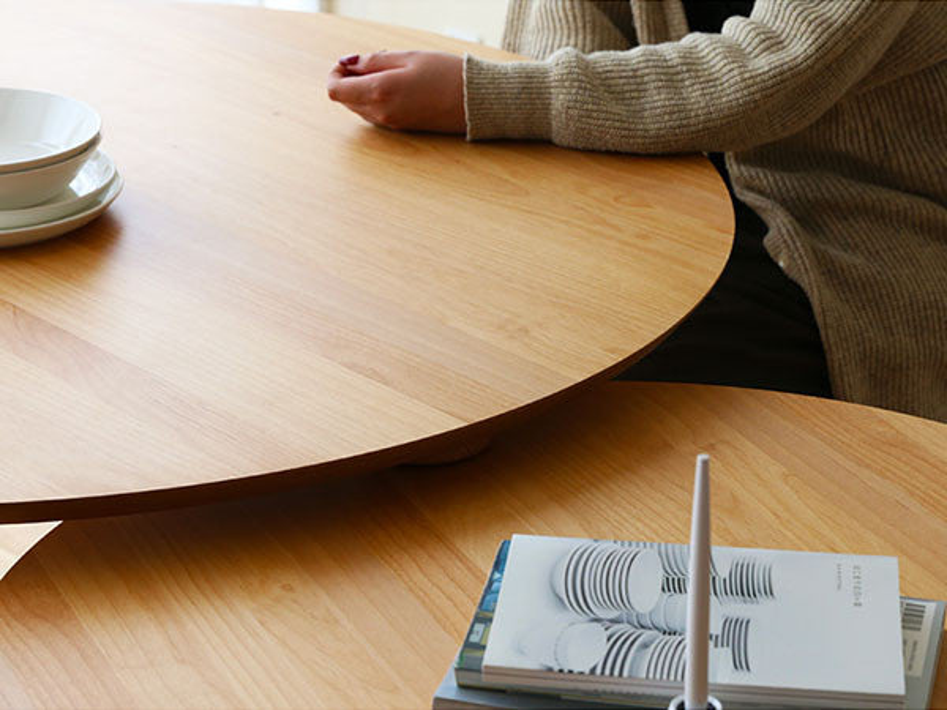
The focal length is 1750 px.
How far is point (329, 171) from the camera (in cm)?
158.5
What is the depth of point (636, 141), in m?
1.647
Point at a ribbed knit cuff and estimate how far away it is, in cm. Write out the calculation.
Position in the image: (507, 100)
Edge pixels: (464, 87), (551, 112)
Size in pixels = sqrt((551 - 464)^2 + (112 - 87)^2) = 91 px
Physical size: about 8.5 cm
Depth = focal length * physical size / size in pixels = 1750 * 8.5 / 91 = 163.5 cm
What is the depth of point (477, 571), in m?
1.249
